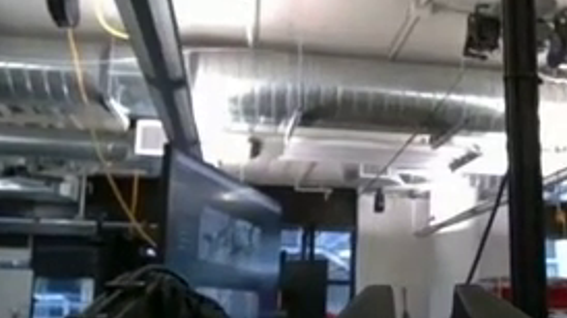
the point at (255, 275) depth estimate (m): 1.6
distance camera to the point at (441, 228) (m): 5.1
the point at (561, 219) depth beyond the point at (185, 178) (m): 3.6
